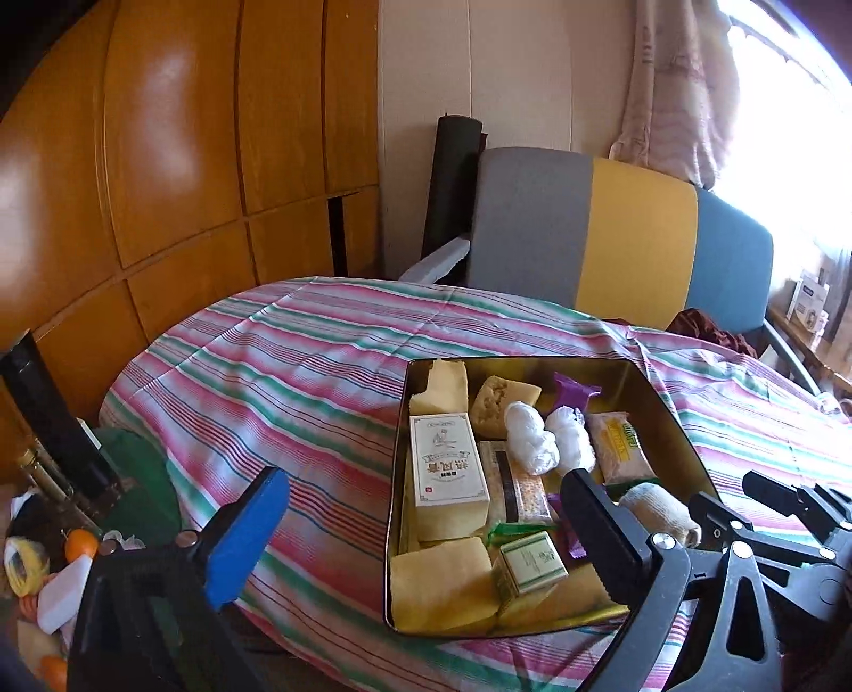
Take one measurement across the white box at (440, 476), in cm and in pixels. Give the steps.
True size ≈ 5.0 cm
Edge pixels: (414, 479), (483, 473)
Apparent size = sqrt((483 - 414)^2 + (479 - 473)^2) = 69 px
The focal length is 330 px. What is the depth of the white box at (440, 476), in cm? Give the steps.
Distance from the camera = focal length * true size / apparent size = 330 * 5.0 / 69 = 23.9 cm
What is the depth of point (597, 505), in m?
0.080
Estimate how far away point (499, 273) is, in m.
1.028
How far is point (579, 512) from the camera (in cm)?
8.8
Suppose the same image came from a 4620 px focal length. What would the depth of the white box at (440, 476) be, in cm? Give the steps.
Distance from the camera = focal length * true size / apparent size = 4620 * 5.0 / 69 = 334.8 cm
